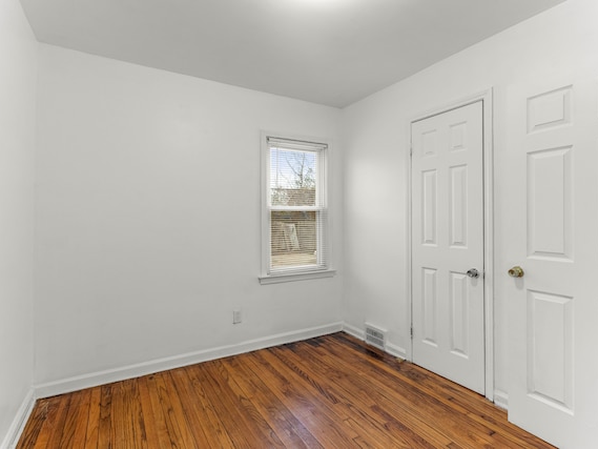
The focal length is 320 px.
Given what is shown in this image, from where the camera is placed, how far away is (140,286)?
107 inches

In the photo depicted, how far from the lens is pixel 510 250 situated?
83.0 inches

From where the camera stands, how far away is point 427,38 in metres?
2.32

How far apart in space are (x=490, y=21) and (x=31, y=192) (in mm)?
3319

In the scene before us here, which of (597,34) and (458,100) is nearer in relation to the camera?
(597,34)

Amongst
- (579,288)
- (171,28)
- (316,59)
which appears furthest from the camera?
(316,59)

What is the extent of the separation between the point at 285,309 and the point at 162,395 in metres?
1.41

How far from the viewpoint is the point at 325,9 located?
2002mm

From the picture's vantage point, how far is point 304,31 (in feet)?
7.34

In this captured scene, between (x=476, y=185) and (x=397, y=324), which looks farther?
(x=397, y=324)

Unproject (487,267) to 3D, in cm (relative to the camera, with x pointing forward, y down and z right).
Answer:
(233, 31, 136)

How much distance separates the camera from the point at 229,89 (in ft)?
10.2

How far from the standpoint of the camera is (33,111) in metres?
2.30

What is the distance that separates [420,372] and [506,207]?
153cm

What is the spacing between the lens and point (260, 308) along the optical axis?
329 centimetres

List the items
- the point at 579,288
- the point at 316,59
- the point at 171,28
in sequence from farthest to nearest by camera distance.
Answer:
the point at 316,59, the point at 171,28, the point at 579,288

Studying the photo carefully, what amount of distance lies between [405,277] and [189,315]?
6.55 feet

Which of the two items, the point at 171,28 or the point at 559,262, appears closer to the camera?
the point at 559,262

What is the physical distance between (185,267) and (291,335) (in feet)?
4.42

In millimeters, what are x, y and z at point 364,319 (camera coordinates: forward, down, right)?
(3495, 1021, 702)

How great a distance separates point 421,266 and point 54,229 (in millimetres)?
2942

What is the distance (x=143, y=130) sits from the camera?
2.73 metres

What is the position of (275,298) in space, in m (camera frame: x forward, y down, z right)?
(3.39, 0.77, -0.24)
